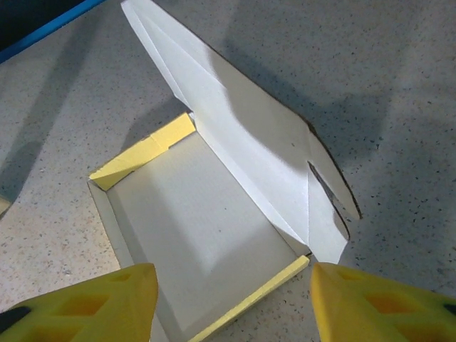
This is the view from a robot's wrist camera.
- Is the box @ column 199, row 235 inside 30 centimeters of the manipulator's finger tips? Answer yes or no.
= Yes
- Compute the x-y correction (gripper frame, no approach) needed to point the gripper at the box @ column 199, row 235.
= Left: 3.1 centimeters; down: 10.0 centimeters
